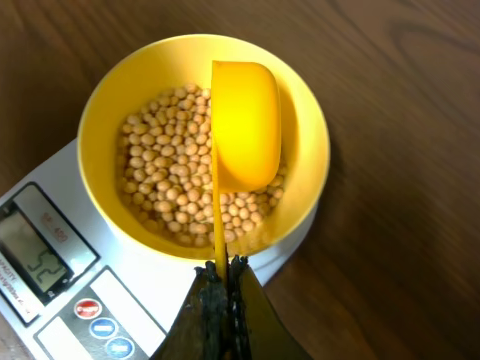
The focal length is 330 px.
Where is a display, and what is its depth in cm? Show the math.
Position in the image: (13, 231)
Endpoints: (18, 260), (41, 240)
Size in the image = sqrt((41 - 18)^2 + (260 - 240)^2) = 30 px
Actual size ≈ 1.8 cm
Distance = focal length * actual size / size in the image = 330 * 1.8 / 30 = 19.8 cm
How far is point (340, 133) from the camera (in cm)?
25.7
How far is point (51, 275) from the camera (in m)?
0.19
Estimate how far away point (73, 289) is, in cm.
18.7
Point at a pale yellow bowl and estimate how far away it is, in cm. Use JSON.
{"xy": [171, 63], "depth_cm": 17.8}
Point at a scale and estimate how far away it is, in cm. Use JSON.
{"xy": [86, 293], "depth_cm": 18.6}
